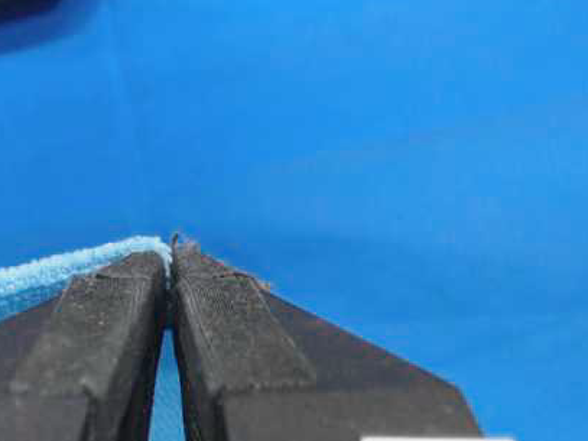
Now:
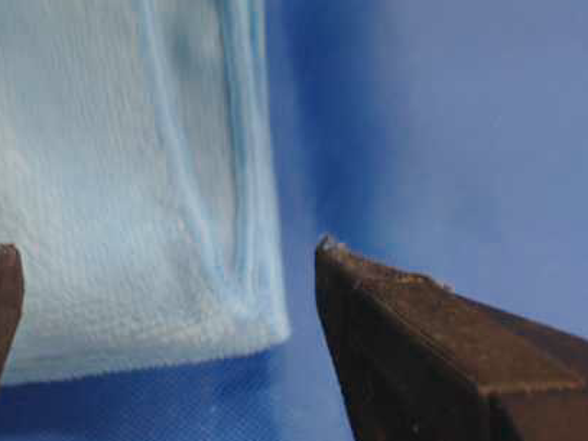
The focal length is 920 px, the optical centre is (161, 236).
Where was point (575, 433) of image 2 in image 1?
on the gripper
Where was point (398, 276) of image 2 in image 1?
on the gripper
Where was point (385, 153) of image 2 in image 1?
out of view
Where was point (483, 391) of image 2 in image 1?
on the gripper
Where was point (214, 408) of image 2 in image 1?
out of view
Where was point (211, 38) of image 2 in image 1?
out of view
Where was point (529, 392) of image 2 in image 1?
on the gripper
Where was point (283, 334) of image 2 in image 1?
out of view
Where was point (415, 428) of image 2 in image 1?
on the gripper
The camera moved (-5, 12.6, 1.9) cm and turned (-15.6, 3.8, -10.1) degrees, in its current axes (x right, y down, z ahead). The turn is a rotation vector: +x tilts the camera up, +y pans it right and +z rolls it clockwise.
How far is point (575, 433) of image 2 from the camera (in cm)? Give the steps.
Match in image 1: it moves with the camera, so can't triangulate
Depth by eye ~ 8.9 cm
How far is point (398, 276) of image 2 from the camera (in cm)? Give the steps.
Match in image 1: it moves with the camera, so can't triangulate
Depth by eye ~ 13.9 cm
